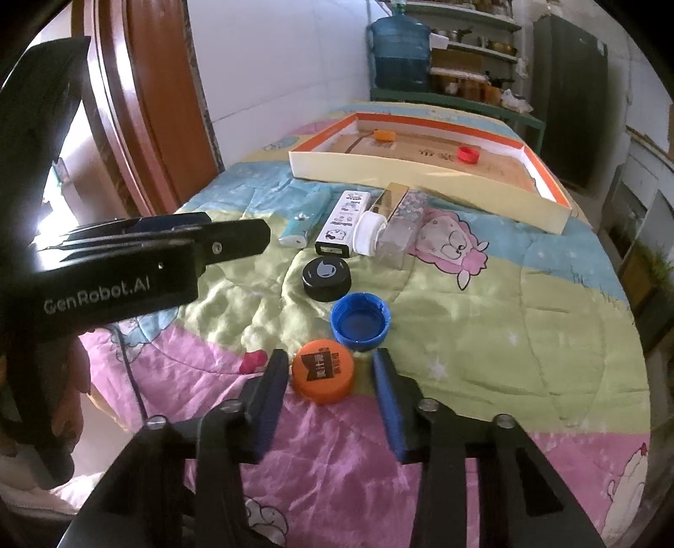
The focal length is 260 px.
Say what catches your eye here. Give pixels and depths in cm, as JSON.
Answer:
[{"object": "quilt-covered bench", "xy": [506, 337], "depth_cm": 12.5}, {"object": "dark label", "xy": [323, 371], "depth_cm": 11.3}, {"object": "blue cap", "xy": [359, 321], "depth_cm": 14.0}, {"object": "black cap", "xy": [327, 278], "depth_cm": 15.1}]

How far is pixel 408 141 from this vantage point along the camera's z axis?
0.33m

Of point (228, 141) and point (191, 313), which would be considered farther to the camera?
point (228, 141)

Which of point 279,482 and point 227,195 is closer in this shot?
point 279,482

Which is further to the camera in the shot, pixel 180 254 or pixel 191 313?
pixel 191 313

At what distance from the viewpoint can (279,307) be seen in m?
0.15

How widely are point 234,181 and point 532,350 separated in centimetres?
34.2

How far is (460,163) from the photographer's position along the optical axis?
27.3cm

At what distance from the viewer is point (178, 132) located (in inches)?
9.28

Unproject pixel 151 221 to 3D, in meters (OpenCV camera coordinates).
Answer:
(-0.112, -0.041, 0.128)

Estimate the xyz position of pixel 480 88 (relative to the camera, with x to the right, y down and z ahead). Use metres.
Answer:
(0.653, -0.882, 0.747)

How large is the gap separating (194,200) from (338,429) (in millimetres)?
294

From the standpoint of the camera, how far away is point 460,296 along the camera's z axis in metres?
0.15

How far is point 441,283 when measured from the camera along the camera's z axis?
0.512 ft

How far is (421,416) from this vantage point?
72 mm

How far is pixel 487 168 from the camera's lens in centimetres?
26.5

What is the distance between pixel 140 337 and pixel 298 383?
12.8cm

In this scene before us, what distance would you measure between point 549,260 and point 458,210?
95 millimetres
